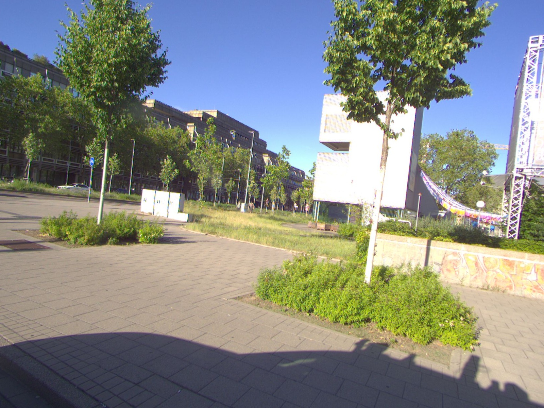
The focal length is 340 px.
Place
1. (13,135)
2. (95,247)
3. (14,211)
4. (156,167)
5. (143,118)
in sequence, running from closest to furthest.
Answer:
1. (95,247)
2. (143,118)
3. (14,211)
4. (13,135)
5. (156,167)

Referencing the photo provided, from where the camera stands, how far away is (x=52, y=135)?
176 feet

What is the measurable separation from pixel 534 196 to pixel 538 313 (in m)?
10.6

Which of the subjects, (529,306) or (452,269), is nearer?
(529,306)

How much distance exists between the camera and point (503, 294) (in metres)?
7.12

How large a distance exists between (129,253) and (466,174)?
239 feet

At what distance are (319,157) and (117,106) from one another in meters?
28.4

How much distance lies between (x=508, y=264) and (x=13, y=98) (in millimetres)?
62774

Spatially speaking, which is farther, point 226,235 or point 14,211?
point 14,211

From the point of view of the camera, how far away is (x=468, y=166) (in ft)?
214

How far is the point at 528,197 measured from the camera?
14332mm

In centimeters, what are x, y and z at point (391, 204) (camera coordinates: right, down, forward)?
(1142, 6, 3161)

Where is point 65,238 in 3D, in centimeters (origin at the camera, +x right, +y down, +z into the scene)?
(-490, 79, 811)

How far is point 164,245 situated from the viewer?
28.7 ft

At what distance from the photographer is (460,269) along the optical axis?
7.80 meters

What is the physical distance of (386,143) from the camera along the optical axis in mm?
5246

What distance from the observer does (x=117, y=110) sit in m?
9.04

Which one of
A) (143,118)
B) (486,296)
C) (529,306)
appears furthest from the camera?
(143,118)

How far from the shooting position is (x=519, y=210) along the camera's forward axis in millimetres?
14282

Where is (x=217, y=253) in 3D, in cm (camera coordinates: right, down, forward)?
(-134, 119, 829)

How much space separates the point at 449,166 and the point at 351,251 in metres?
66.2

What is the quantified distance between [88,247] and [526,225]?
15845 millimetres

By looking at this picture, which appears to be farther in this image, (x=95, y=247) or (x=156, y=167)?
(x=156, y=167)
